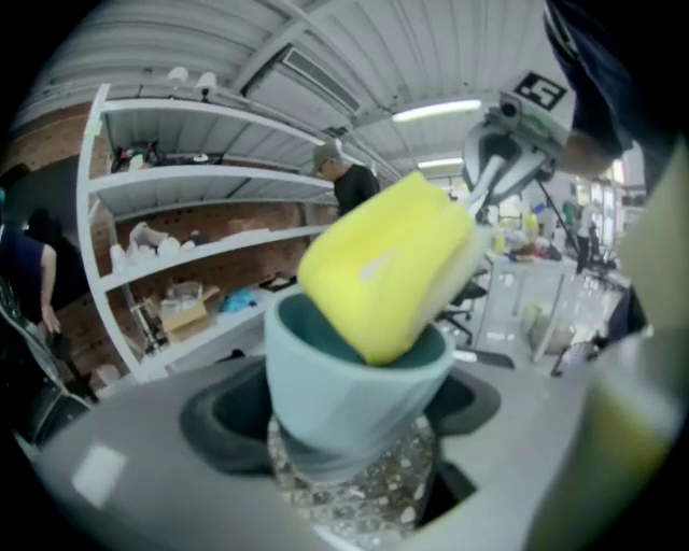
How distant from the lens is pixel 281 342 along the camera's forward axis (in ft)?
0.146

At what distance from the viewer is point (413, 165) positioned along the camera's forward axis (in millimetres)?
3979

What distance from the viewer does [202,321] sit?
63.6cm

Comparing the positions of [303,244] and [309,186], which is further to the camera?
[303,244]

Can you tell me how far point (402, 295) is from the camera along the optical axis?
1.78 inches

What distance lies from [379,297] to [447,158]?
4985 mm

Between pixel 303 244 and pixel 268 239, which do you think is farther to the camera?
pixel 303 244

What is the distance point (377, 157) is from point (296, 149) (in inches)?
93.69

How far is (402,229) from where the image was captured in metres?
0.053

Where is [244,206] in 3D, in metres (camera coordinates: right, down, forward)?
(-0.943, -0.656, 1.314)

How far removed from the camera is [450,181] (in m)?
4.355

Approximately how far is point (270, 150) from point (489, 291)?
2020mm

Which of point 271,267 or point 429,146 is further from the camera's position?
point 429,146

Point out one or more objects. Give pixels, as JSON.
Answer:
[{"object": "teal cup", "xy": [346, 386]}]

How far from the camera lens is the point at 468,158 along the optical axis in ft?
0.379

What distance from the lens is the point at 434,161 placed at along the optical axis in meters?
3.357

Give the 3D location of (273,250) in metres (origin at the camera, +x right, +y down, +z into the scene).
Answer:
(-0.762, -0.273, 1.640)

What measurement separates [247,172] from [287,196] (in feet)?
2.808
